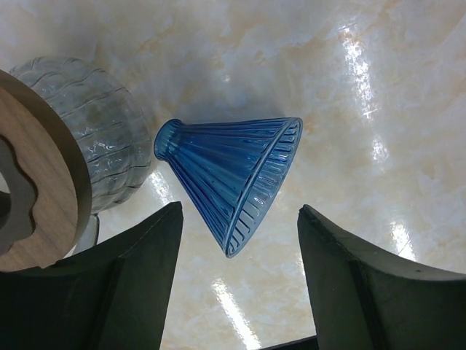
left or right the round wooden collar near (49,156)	Left.
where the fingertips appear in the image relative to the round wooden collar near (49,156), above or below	Below.
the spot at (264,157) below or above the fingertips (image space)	Above.
